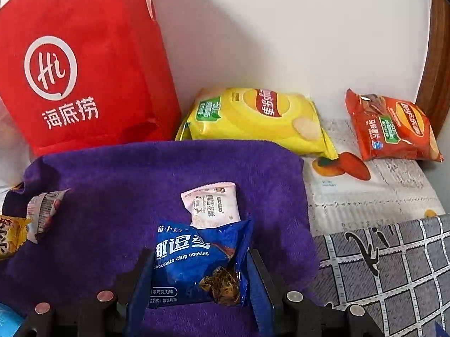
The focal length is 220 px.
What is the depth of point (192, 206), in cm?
19.5
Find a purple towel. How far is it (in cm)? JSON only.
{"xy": [125, 188], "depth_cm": 23.5}
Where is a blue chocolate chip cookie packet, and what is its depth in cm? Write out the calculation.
Position in the image: (198, 265)
Edge pixels: (154, 265), (244, 263)
Size in pixels = √((244 − 154)² + (265 − 263)²) = 90 px
Physical size ≈ 4.6 cm
Distance from the camera = focal length × physical size / size in pixels = 220 × 4.6 / 90 = 11.2 cm
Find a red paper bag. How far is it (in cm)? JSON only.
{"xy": [74, 55], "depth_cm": 15.9}
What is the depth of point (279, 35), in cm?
22.1
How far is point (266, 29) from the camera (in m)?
0.22
